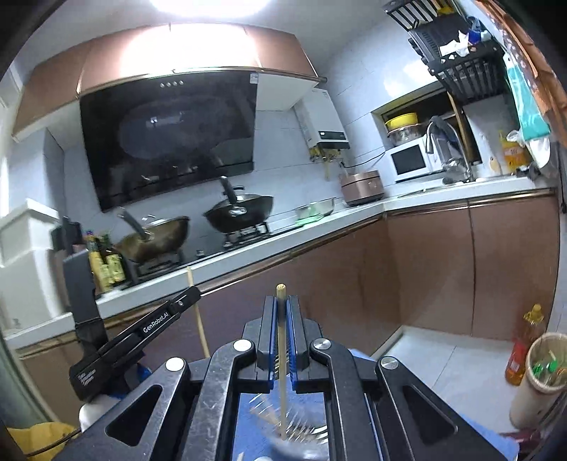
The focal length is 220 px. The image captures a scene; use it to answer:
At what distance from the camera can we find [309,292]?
746mm

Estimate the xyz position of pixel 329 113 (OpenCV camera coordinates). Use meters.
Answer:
(0.379, -1.023, 1.420)

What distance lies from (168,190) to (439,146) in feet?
5.219

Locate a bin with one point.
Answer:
(542, 376)

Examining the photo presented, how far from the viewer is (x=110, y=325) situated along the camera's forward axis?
425 millimetres

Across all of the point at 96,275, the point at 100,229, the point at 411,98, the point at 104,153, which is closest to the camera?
the point at 96,275

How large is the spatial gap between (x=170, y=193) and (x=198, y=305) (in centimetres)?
74.2

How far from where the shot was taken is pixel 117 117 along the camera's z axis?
1.946ft

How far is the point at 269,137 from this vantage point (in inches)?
52.73

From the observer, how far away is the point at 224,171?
112.8 centimetres

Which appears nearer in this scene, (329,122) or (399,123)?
(399,123)

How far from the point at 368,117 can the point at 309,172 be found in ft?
2.206

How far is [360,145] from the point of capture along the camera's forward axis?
1514mm

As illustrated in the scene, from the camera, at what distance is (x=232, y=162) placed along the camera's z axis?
1127mm

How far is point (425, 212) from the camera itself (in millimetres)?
804

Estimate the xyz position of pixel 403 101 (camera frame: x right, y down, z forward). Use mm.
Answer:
(896, -1054, 1129)

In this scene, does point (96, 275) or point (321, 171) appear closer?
point (96, 275)

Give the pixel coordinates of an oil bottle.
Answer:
(524, 348)

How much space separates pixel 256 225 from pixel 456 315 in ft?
3.506

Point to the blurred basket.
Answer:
[297, 430]
